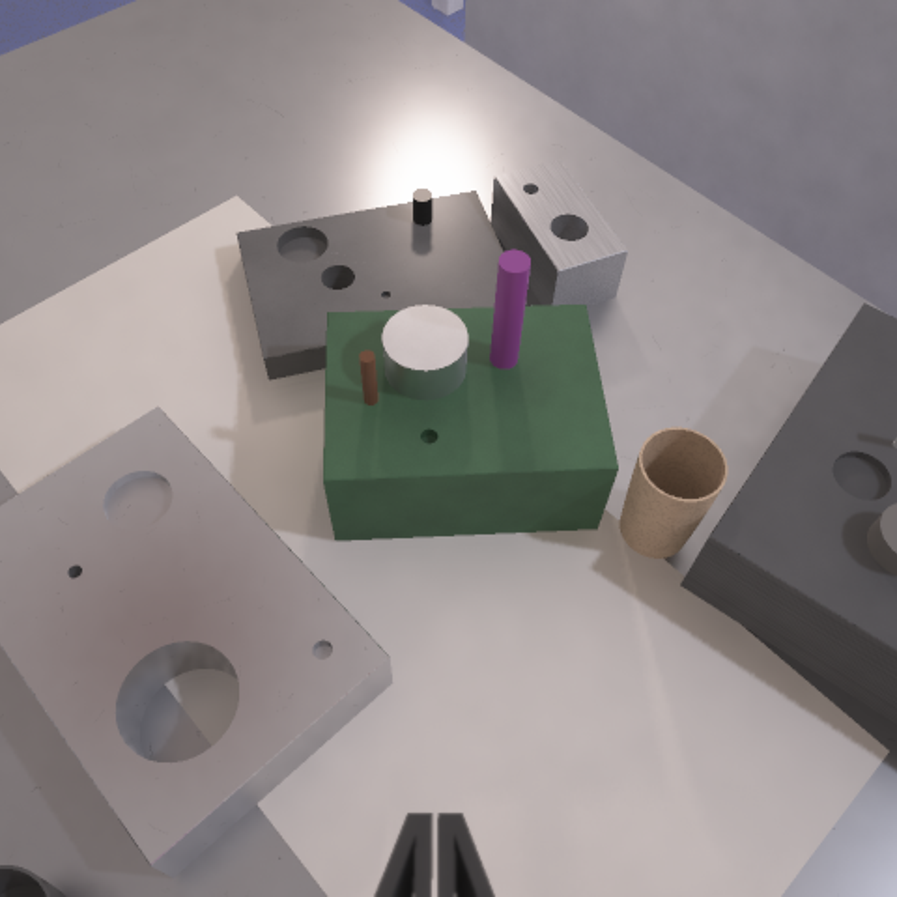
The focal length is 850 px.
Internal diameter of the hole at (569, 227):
2.4 cm
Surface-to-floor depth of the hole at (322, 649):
0.6 cm
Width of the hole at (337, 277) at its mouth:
2.1 cm
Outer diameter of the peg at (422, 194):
1.3 cm
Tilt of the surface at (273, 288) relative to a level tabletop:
0°
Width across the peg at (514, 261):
1.5 cm
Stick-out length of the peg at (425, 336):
2.4 cm
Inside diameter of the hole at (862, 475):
2.8 cm
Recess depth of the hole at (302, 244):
0.9 cm
